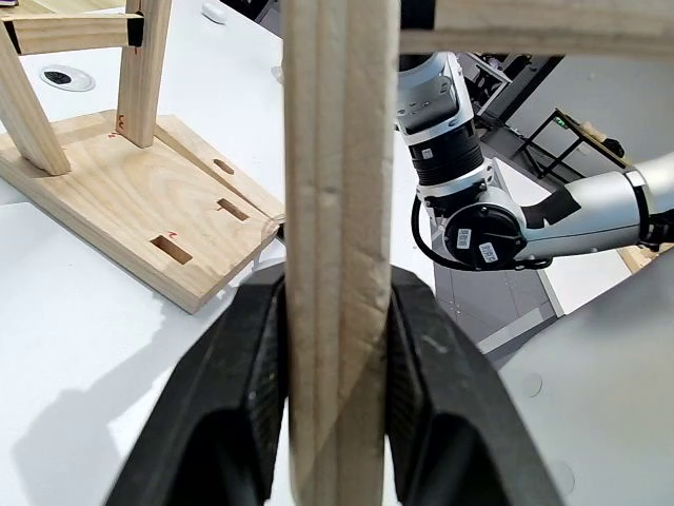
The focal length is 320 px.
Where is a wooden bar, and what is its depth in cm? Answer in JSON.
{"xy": [340, 58], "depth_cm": 6.1}
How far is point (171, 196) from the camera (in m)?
0.322
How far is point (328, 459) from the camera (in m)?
0.074
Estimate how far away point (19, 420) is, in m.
0.190
